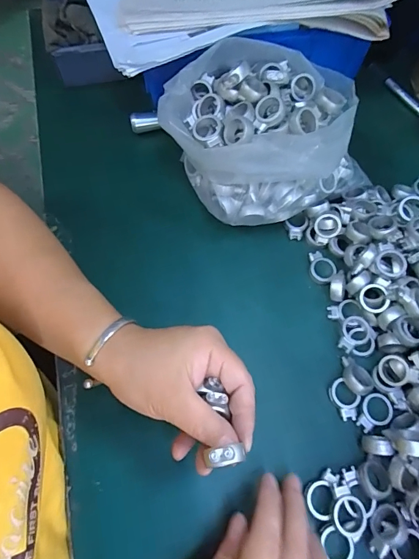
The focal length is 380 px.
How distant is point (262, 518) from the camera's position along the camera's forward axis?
0.254 meters

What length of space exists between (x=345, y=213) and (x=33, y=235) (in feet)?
0.932

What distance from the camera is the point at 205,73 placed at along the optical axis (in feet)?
1.157

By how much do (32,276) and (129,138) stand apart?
0.231 m

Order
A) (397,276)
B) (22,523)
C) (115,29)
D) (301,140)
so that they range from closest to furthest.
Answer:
(22,523) < (301,140) < (397,276) < (115,29)

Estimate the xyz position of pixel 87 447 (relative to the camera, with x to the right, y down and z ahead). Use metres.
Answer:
(-0.095, 0.131, 0.317)

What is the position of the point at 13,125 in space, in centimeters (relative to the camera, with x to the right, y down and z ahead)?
(-73.8, -59.2, 143.7)

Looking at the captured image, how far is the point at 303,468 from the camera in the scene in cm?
31.1

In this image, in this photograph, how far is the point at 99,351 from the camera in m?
0.263

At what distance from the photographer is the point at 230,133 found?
0.311 metres

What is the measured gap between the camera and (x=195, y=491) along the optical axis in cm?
30.5

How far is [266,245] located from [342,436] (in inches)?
7.28

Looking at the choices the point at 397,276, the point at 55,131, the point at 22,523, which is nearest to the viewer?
the point at 22,523

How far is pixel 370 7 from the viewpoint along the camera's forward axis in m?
0.336

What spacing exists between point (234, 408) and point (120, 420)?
11.4 cm

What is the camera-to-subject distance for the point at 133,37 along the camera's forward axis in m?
0.360

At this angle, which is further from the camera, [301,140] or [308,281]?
[308,281]

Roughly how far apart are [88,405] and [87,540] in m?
0.091

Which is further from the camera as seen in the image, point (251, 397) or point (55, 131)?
point (55, 131)

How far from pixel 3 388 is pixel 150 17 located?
1.156ft

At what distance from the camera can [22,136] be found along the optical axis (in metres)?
1.423

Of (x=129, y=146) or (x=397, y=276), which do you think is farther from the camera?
(x=129, y=146)

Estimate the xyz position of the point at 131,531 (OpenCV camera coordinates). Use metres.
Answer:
(-0.055, 0.183, 0.297)
